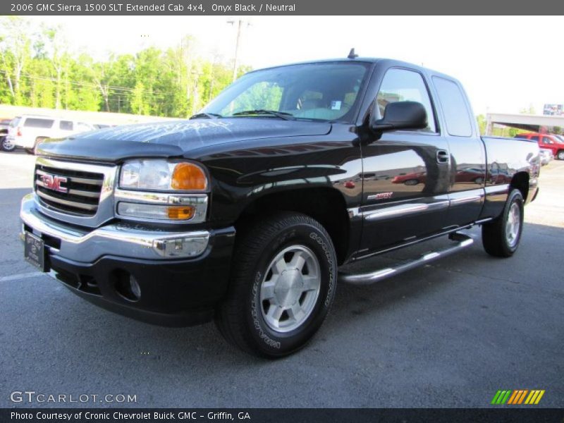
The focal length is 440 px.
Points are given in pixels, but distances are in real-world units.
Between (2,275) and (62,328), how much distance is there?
1364 millimetres

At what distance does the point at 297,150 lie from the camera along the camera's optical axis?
259 cm

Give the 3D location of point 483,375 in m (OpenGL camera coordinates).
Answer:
(1.22, -0.99, -2.64)

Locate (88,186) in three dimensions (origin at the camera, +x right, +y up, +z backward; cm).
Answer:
(-106, 14, -240)

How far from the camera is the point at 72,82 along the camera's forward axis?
71.2 m

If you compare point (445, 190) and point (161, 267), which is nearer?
point (161, 267)

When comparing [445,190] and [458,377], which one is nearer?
[458,377]

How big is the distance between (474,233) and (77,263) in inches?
239

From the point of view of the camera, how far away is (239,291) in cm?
235

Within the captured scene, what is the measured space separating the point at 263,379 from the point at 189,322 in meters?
0.57

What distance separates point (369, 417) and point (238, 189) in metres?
1.33

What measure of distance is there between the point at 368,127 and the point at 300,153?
738mm

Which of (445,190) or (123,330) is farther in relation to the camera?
(445,190)

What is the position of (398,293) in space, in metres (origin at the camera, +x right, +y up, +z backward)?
(1.07, -0.75, -4.00)

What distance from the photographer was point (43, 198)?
2797 mm

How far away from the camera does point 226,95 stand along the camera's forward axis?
12.9 feet

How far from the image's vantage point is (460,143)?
13.7 ft

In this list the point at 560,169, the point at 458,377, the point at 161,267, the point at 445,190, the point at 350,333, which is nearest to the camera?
the point at 161,267

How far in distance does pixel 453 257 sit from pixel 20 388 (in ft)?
15.6

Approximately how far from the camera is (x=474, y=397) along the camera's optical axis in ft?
7.87

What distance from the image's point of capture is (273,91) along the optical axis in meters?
3.60

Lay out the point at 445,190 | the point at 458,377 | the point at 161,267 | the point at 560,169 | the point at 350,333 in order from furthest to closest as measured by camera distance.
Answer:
the point at 560,169 > the point at 445,190 > the point at 350,333 > the point at 458,377 > the point at 161,267

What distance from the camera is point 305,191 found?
9.00ft
